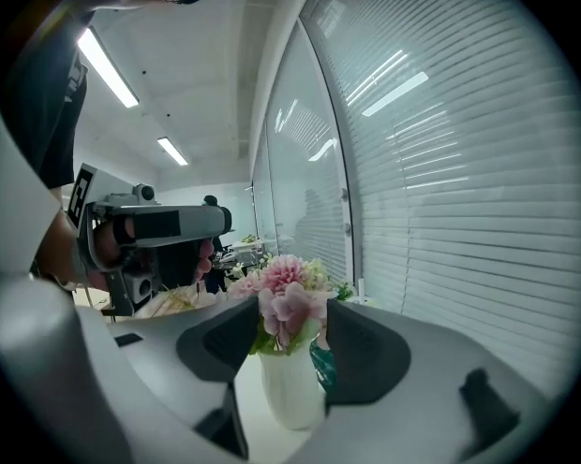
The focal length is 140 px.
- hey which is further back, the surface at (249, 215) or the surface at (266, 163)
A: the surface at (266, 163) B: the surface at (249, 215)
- B: the surface at (249, 215)
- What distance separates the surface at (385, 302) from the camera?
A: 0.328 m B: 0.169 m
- A: 0.328 m
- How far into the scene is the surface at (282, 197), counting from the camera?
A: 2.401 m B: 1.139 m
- B: 1.139 m
